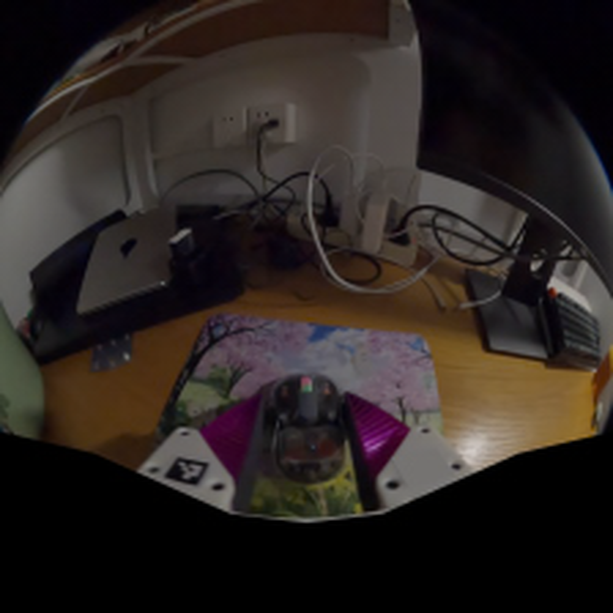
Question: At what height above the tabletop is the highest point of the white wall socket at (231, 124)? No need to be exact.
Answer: 10 inches

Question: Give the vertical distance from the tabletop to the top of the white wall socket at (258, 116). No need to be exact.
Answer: 10 inches

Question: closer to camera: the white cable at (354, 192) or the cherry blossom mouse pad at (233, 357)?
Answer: the cherry blossom mouse pad

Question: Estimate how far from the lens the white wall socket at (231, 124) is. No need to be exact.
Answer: 14 inches

